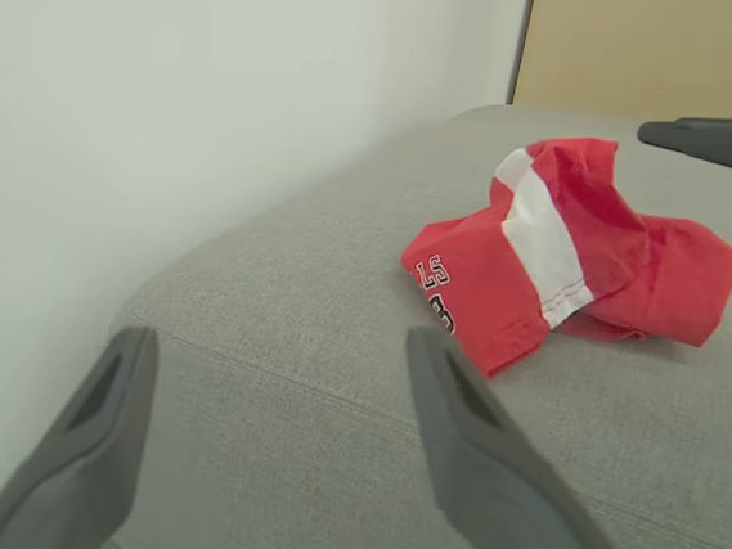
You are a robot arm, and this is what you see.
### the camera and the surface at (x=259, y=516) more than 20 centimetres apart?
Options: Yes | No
Yes

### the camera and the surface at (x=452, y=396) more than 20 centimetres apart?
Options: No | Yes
No

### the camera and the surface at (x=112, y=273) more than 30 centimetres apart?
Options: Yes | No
Yes

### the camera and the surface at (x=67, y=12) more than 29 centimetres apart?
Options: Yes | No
Yes

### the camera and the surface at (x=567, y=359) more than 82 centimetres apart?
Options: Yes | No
No

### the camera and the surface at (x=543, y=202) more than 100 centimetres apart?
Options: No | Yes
No

